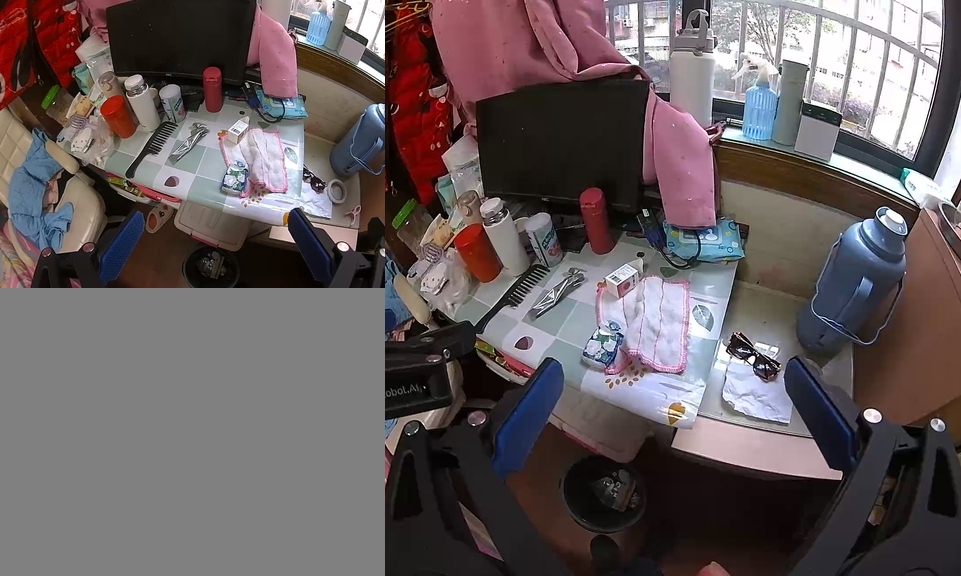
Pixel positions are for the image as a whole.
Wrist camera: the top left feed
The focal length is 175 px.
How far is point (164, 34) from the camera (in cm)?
42.6
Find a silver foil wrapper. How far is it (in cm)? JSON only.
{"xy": [189, 145], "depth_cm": 51.7}
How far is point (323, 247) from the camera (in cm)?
6.9
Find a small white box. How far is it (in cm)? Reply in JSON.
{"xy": [238, 131], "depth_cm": 49.9}
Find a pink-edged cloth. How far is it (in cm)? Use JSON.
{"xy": [259, 157], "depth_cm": 45.7}
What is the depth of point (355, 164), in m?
0.47
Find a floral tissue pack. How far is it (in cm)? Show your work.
Pixel: (235, 177)
Edge pixels: (224, 174), (247, 180)
Span in the image = sqrt((247 - 224)^2 + (180 - 174)^2) = 24 px
Real span ≈ 6.2 cm
Depth = focal length * real span / span in the image = 175 * 6.2 / 24 = 45.2 cm
